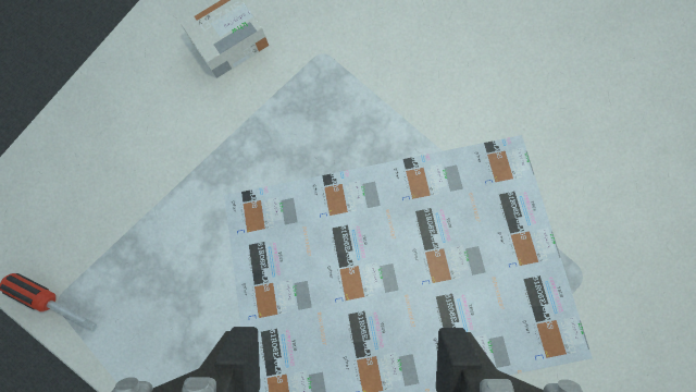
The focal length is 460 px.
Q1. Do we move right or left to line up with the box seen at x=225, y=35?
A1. Left.

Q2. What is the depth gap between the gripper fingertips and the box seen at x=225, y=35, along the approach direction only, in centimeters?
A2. 37.2cm.

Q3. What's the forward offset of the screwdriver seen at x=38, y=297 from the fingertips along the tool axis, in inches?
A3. 10.6in.

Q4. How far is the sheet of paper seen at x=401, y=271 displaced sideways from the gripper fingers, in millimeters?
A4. 49mm right.

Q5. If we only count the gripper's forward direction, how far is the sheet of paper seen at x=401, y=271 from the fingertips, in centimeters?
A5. 28.3cm.

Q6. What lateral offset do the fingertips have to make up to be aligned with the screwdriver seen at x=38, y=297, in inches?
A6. 11.0in left.

